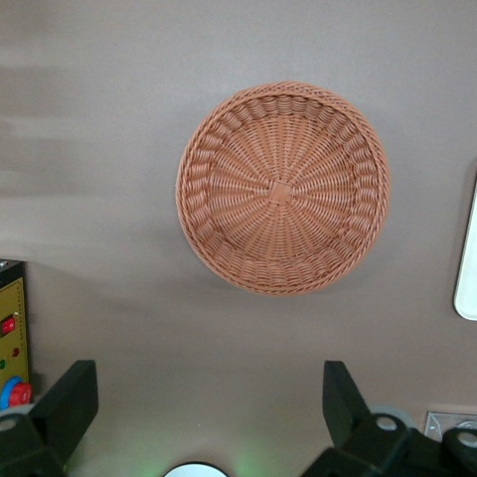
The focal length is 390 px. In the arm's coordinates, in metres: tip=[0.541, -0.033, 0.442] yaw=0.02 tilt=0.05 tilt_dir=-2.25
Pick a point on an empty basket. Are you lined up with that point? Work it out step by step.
Empty basket: pixel (281, 188)
Spot straight below the gripper: (242, 219)
Gap right in the image ≈ 0.059 m
Gap up in the image ≈ 0.047 m
Image right, in the arm's axes = (cos(yaw), sin(yaw)) = (cos(0.02), sin(0.02)) = (1.000, 0.020)
Image up, in the arm's axes = (-sin(yaw), cos(yaw)) = (-0.020, 1.000)
Move = gap right × image right + gap up × image up = 0.059 × (1.000, 0.020) + 0.047 × (-0.020, 1.000) = (0.058, 0.048) m
New position = tip + move = (0.541, -0.033) + (0.058, 0.048) = (0.599, 0.015) m
Distance to move = √(0.058² + 0.048²) = 0.075 m
Lined up (within 0.02 m)? 0.075 ≥ 0.02, so no
